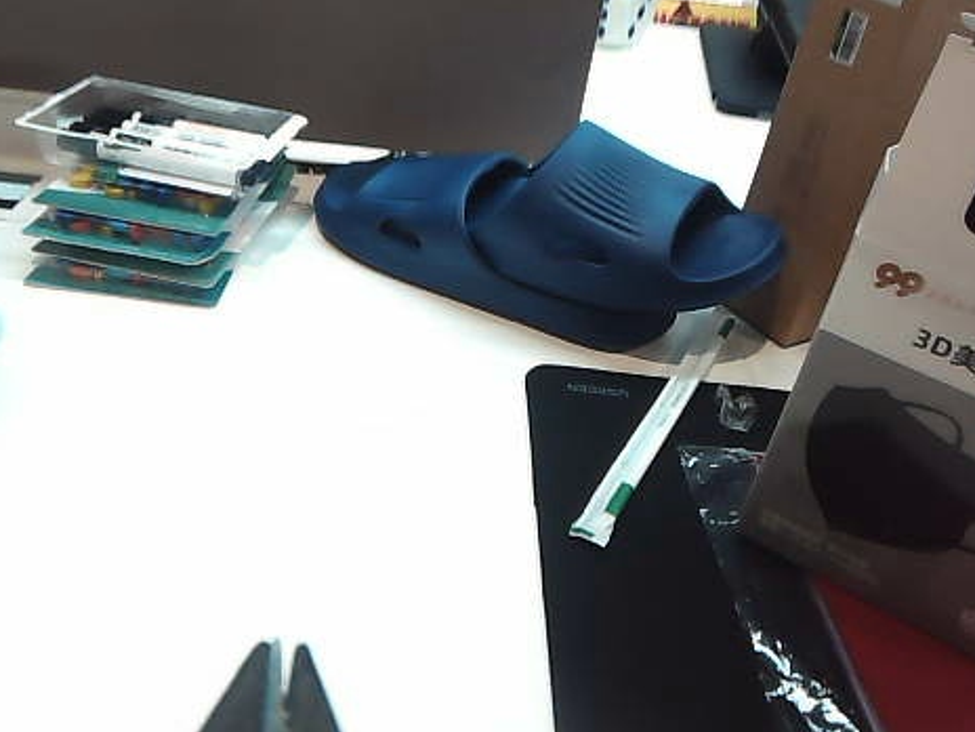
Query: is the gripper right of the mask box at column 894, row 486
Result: no
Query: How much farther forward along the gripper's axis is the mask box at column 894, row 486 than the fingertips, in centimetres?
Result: 24.8 cm
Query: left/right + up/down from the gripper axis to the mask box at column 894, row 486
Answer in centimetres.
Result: right by 22.6 cm / down by 20.1 cm
